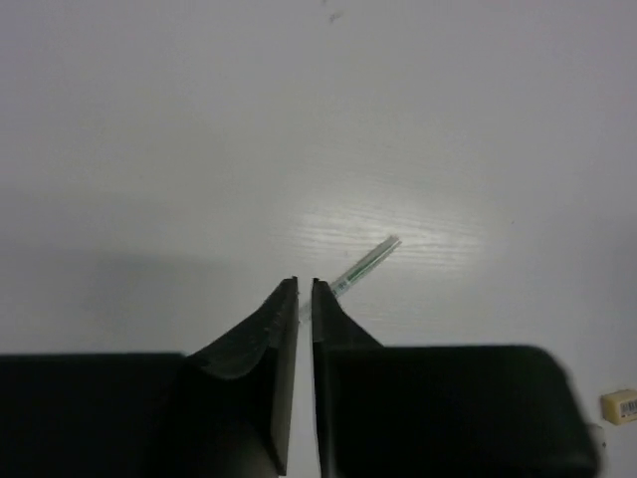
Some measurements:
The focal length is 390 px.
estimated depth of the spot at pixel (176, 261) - 0.282 meters.
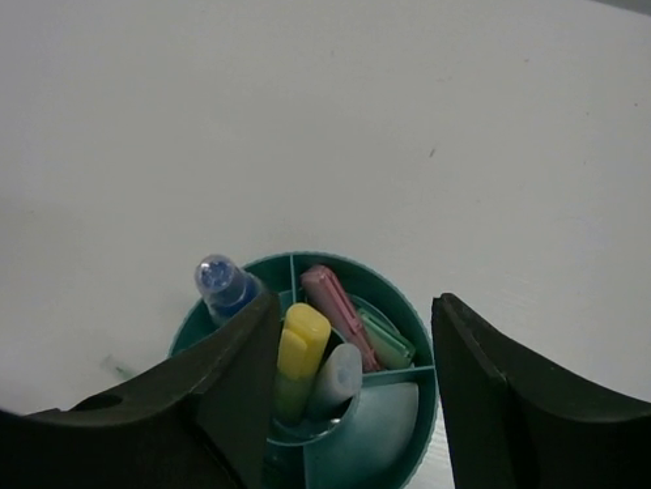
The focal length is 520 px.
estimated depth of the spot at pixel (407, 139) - 0.432 meters.
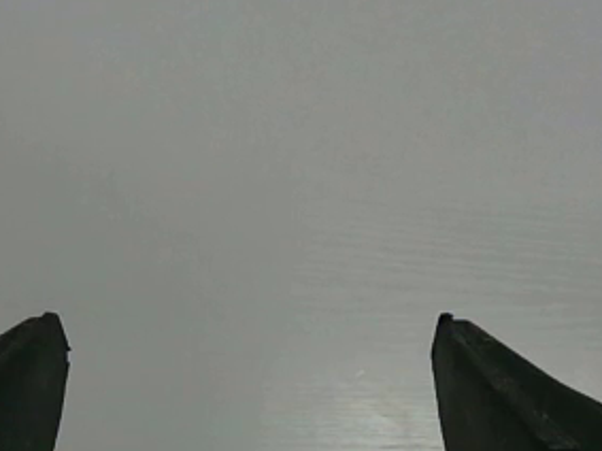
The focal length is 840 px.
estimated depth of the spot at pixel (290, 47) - 0.422 meters.
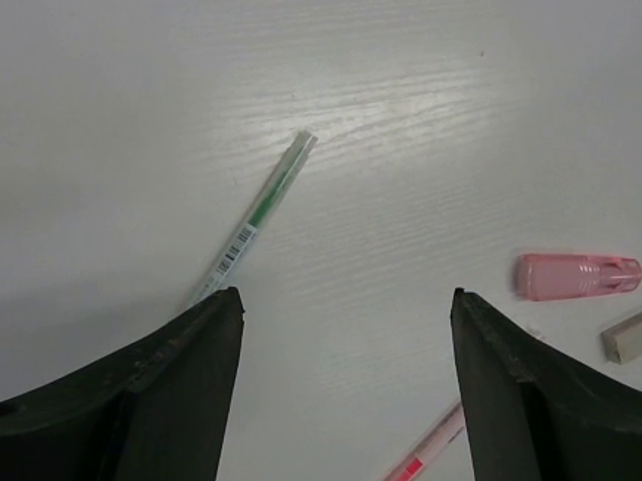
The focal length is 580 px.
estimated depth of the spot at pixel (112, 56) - 0.257 meters.
